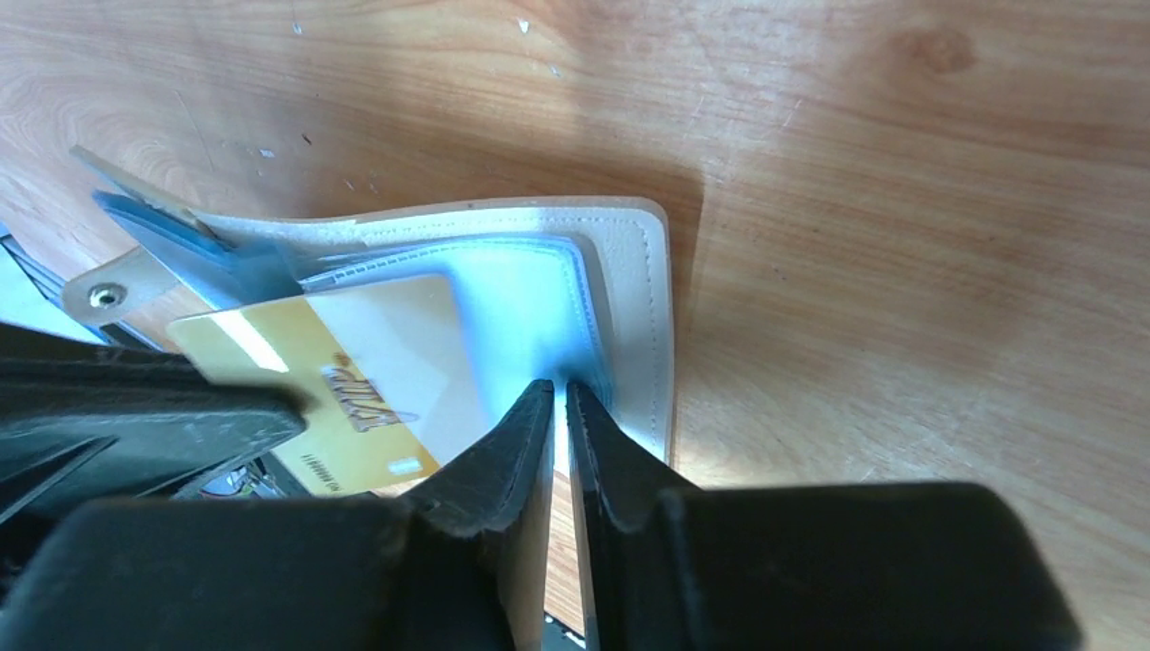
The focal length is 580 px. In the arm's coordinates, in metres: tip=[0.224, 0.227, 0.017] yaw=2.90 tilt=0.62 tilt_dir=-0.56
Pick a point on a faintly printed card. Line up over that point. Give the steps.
Faintly printed card: pixel (357, 346)
Where the gripper would land: (564, 374)
Offset right in the image ≈ -0.030 m
Offset up in the image ≈ 0.024 m
Image right, in the arm's axes = (cos(yaw), sin(yaw)) = (cos(2.90), sin(2.90)) = (-0.971, 0.239)
Image up, in the arm's axes = (-sin(yaw), cos(yaw)) = (-0.239, -0.971)
Move = offset right × image right + offset up × image up = -0.030 × (-0.971, 0.239) + 0.024 × (-0.239, -0.971) = (0.023, -0.030) m
Target = tip + move = (0.224, 0.227) + (0.023, -0.030) = (0.247, 0.197) m
Distance to move = √(0.023² + (-0.030)²) = 0.038 m
Lined up already (within 0.02 m)? 0.038 ≥ 0.02, so no
